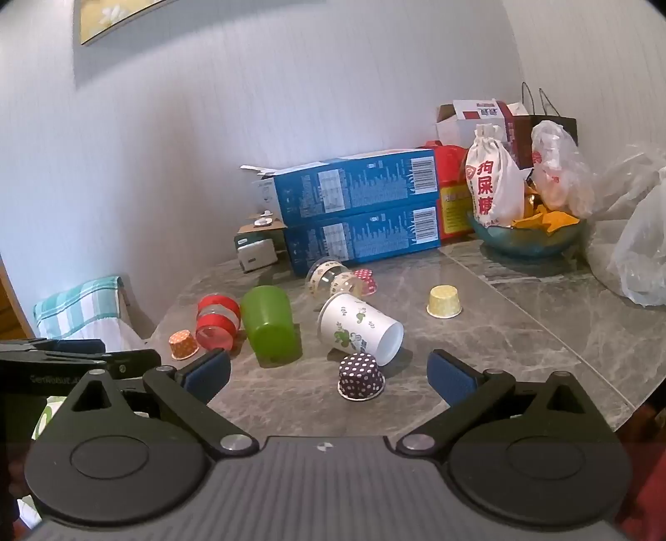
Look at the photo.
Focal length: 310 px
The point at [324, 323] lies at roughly 0.350 m from the camera.
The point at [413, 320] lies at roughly 0.406 m from the camera.
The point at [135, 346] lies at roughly 0.769 m from the camera.
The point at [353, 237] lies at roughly 0.602 m from the camera.
